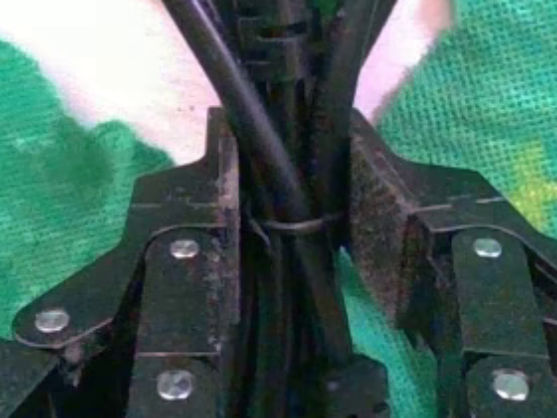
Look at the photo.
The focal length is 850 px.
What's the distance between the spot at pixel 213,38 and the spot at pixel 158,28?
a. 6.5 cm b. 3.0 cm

b. 3.0 cm

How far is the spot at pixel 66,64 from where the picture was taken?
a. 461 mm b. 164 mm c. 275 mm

b. 164 mm

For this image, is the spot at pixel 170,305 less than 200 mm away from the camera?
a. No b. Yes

b. Yes

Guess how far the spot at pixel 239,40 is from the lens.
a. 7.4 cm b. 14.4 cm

b. 14.4 cm

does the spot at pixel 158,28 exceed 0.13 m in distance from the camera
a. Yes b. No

a. Yes

